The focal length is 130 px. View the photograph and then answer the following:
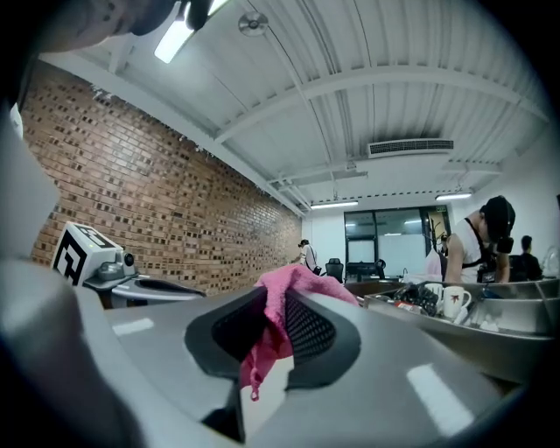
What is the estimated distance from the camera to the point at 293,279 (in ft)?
0.347

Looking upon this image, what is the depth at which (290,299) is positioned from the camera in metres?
0.088

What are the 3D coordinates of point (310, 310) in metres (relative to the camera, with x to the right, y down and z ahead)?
(0.018, 0.057, 0.067)

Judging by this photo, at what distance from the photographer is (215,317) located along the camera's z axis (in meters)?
0.051

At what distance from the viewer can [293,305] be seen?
0.276ft

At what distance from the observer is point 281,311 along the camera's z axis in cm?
9.2

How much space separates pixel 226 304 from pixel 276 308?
0.155 feet

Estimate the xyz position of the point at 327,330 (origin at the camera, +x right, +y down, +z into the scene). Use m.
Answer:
(0.025, 0.059, 0.052)

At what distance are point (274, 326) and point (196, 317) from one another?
0.210ft

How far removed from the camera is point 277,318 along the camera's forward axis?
0.286 ft

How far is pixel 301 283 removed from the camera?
106 millimetres

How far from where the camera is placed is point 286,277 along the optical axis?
104 mm

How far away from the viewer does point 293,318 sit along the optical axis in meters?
0.082

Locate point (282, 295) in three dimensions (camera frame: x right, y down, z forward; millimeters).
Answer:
(3, 65, 96)
